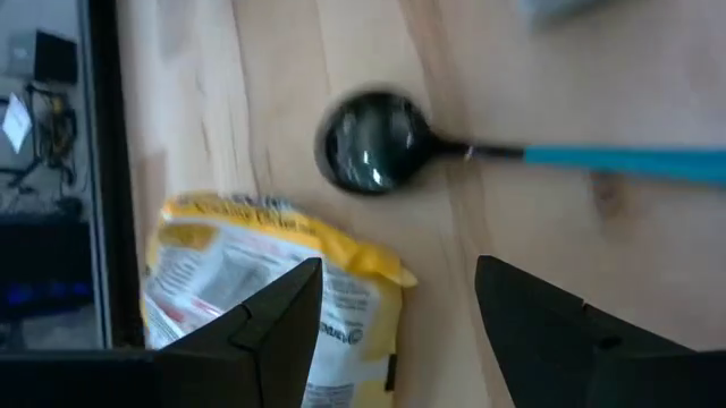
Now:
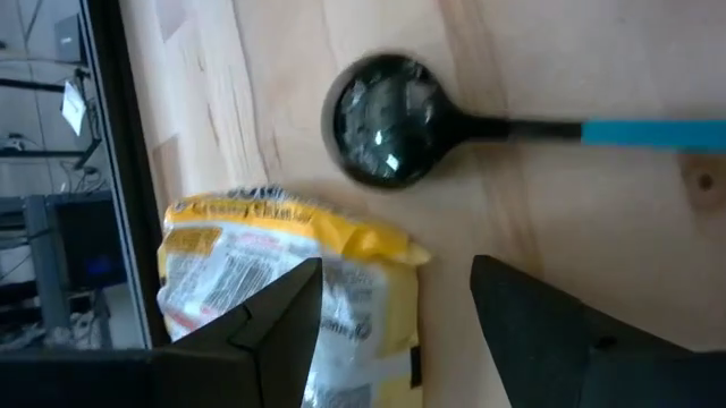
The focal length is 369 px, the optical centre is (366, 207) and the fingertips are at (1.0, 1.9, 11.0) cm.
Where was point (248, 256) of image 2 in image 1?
[247, 258]
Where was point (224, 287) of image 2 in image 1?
[220, 284]
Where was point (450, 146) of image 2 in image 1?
[425, 165]
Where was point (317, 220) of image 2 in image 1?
[321, 234]
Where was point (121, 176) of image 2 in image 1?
[102, 182]
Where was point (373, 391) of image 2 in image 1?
[355, 390]
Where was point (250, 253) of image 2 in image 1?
[249, 255]
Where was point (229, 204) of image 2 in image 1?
[229, 207]
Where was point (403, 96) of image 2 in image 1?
[388, 125]
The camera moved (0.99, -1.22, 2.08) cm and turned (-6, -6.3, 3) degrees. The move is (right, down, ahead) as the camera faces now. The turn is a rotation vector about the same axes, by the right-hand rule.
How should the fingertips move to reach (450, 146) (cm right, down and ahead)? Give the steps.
Match in image 1: (425, 165)
Lens distortion: small
With the camera's turn undone = (425, 165) rotated by (6, 6.3, -3) degrees = (466, 119)
Parallax in y = 119 - 146 = -27 px
Pixels from centre = 119 - 207 = -88 px
Depth = (focal length * move down - pixels from centre * move ahead) / parallax = (369 * (-1.22) - (-88) * 2.08) / (-27) = (-450.18 - (-183.04)) / (-27) = -267.14 / (-27) = 9.9 cm
Right of the camera = (x - centre x) * depth / focal length = (450 - 366) * 9.9 / 369 = 2.3 cm
Down from the camera = (y - centre y) * depth / focal length = (146 - 207) * 9.9 / 369 = -1.6 cm
From the fingertips = (right, down, depth) - fingertips = (2.3, -1.6, 9.9) - (1.0, 1.9, 11.0) = (1.3, -3.5, -1.1) cm
Between the fingers? no
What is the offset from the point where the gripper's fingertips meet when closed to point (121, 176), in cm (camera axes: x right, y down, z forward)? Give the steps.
Match in image 1: (102, 182)
Lens distortion: small
With the camera's turn undone = (102, 182) rotated by (6, 6.3, -3) degrees = (155, 158)
Parallax in x = 155 - 121 = 34 px
Pixels from centre = 155 - 366 = -211 px
Depth = (focal length * move right - pixels from centre * move ahead) / parallax = (369 * 0.99 - (-211) * 2.08) / 34 = (365.31 - (-438.88)) / 34 = 804.19 / 34 = 23.7 cm
Right of the camera = (x - centre x) * depth / focal length = (121 - 366) * 23.7 / 369 = -15.7 cm
Down from the camera = (y - centre y) * depth / focal length = (176 - 207) * 23.7 / 369 = -2.0 cm
From the fingertips = (right, down, depth) - fingertips = (-15.7, -2.0, 23.7) - (1.0, 1.9, 11.0) = (-16.7, -3.9, 12.7) cm
Between the fingers? no
